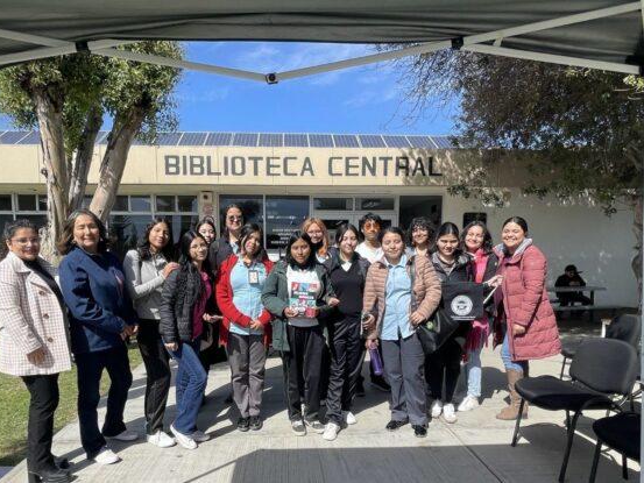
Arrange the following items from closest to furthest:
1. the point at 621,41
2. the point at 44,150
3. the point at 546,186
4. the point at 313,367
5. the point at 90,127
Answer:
1. the point at 621,41
2. the point at 313,367
3. the point at 44,150
4. the point at 90,127
5. the point at 546,186

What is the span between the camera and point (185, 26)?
215 cm

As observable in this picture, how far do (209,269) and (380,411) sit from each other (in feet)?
6.92

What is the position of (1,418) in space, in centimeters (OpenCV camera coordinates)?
(-308, 170, 396)

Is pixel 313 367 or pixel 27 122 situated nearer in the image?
pixel 313 367

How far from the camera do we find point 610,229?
10.4 meters

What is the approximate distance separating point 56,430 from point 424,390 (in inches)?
127

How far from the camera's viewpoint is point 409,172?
9390 millimetres

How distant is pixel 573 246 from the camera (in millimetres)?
10361

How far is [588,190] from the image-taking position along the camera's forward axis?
9093 mm

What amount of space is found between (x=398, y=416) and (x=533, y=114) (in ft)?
19.0

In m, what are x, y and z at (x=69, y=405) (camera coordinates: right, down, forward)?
(-2.58, 1.67, 4.22)

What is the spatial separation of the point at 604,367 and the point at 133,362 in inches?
216

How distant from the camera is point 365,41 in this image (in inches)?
93.3

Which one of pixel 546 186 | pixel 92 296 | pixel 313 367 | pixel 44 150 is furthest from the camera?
pixel 546 186

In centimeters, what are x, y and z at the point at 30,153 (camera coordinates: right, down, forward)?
(-632, -192, 895)

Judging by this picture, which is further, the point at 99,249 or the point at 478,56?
the point at 478,56

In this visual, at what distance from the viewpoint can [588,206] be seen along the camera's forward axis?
1030 cm

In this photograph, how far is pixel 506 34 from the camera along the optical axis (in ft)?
7.43

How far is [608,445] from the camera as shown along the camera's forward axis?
2623 mm

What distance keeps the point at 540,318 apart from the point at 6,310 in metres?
4.10

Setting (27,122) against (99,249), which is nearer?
(99,249)

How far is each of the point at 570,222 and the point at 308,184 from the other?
6352 mm
